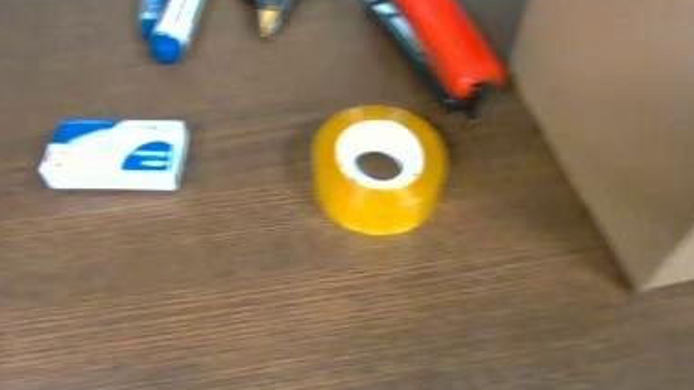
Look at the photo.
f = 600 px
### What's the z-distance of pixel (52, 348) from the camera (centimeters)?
21.1

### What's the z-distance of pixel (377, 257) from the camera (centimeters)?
23.7

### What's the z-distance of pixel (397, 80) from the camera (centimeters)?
30.1

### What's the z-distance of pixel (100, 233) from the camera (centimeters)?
24.1

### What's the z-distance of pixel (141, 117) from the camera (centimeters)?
28.1

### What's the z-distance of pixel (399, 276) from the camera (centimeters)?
23.3

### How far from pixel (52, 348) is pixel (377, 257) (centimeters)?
12.4

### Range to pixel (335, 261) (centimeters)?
23.6

